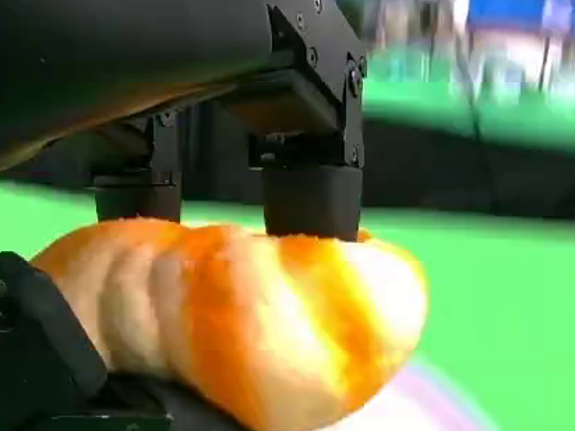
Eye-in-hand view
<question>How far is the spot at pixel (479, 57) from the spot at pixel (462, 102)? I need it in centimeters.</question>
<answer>7.9 centimeters</answer>
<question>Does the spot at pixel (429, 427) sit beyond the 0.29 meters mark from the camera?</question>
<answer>no</answer>
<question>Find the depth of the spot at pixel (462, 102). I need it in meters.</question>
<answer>0.806 meters</answer>
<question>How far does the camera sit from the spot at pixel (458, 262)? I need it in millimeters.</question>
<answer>422 millimeters</answer>
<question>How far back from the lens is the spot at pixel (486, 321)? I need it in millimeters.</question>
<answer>337 millimeters</answer>
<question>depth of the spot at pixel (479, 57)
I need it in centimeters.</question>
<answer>82.3 centimeters</answer>
